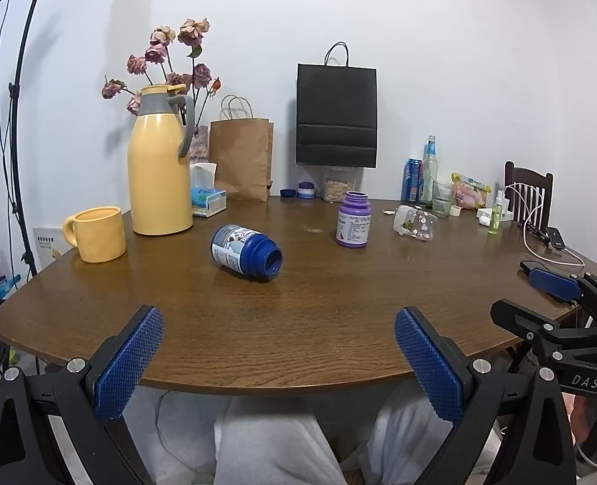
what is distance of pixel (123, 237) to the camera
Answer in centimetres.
41.3 centimetres

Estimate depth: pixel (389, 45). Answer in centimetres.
77.6 centimetres

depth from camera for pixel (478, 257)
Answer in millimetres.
495 millimetres

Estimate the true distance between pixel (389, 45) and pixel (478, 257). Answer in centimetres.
80.2 centimetres

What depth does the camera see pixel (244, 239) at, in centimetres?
36.2 centimetres

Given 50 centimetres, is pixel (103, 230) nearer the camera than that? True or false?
True

